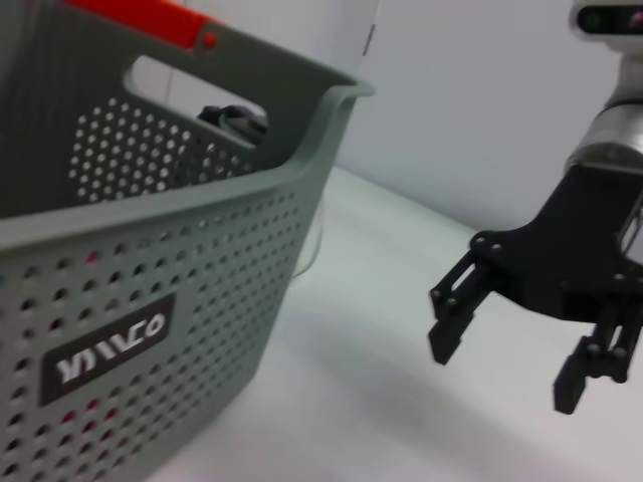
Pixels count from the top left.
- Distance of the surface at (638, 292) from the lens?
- It's 305 millimetres away.
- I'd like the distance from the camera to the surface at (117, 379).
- It's about 217 millimetres away.
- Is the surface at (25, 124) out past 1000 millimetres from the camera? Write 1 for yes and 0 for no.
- 0
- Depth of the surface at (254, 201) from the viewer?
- 250 millimetres, roughly.
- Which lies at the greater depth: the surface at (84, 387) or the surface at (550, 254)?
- The surface at (550, 254) is further.
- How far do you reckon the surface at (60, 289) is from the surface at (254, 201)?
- Approximately 94 millimetres.
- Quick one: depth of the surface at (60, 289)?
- That's 174 millimetres.
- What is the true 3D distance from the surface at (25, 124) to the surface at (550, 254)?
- It's about 345 millimetres.
